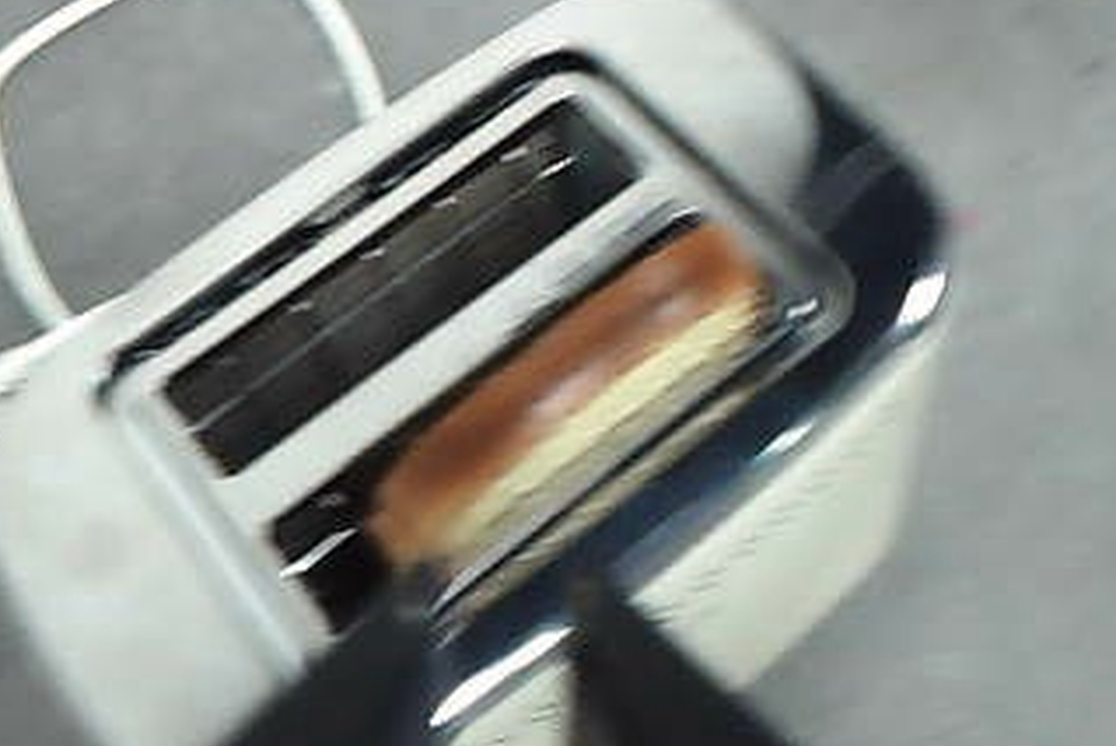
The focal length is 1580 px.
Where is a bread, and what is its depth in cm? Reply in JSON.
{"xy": [673, 320], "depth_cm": 38.1}
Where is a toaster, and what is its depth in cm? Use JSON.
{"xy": [596, 313], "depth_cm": 38.4}
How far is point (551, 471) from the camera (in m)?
0.380
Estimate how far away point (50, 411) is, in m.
0.408
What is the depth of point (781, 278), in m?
0.406
